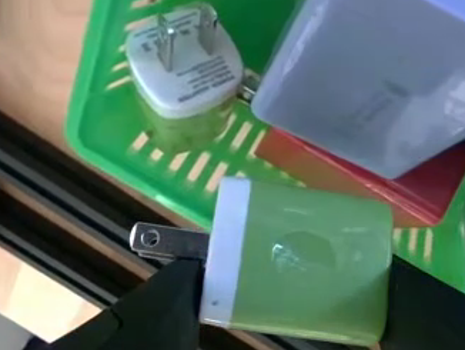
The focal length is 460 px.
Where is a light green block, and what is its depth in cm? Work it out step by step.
Position in the image: (298, 270)
Endpoints: (208, 249), (388, 274)
Size in pixels = √((388 − 208)² + (274 − 249)²) = 182 px
Actual size ≈ 3.7 cm
Depth = focal length × actual size / size in pixels = 460 × 3.7 / 182 = 9.4 cm
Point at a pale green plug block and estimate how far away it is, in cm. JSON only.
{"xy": [181, 73], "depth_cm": 12.9}
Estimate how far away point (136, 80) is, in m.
0.129
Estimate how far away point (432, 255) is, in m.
0.165
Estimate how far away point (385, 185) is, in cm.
13.0
